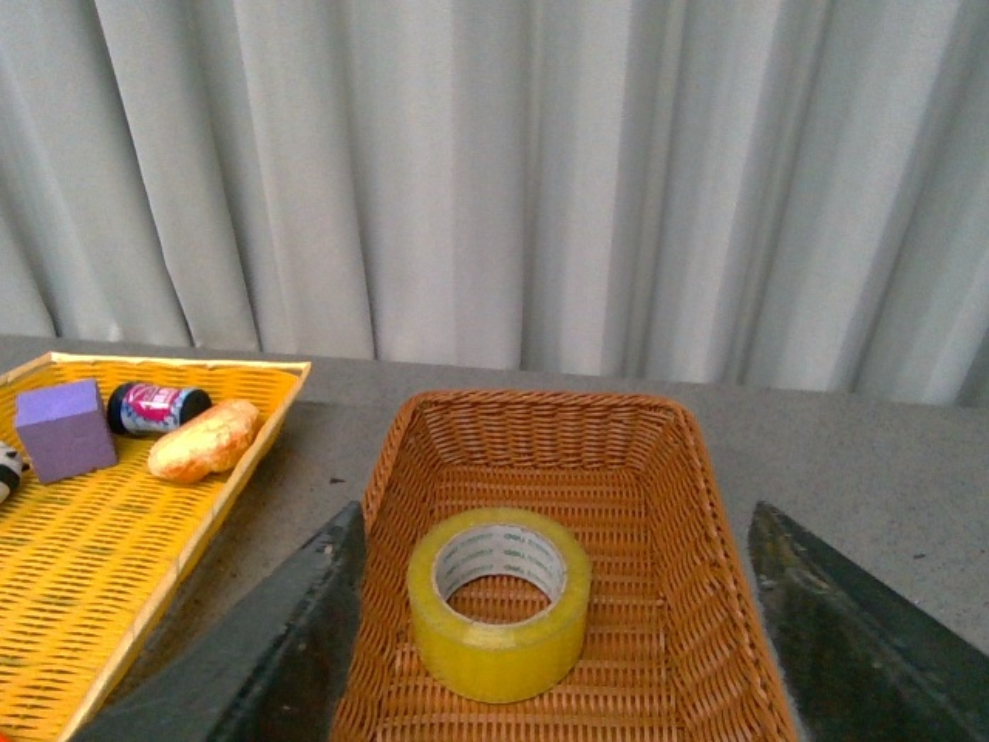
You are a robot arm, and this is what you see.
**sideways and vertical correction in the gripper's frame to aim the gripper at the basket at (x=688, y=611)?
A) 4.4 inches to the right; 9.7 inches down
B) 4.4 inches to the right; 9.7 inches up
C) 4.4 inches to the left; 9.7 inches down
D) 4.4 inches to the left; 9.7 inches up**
A

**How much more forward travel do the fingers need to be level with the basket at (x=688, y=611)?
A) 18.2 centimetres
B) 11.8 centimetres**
A

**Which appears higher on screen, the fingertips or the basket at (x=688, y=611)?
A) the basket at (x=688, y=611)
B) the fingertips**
B

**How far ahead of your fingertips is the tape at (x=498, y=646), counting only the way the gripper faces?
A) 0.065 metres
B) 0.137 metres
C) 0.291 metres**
B

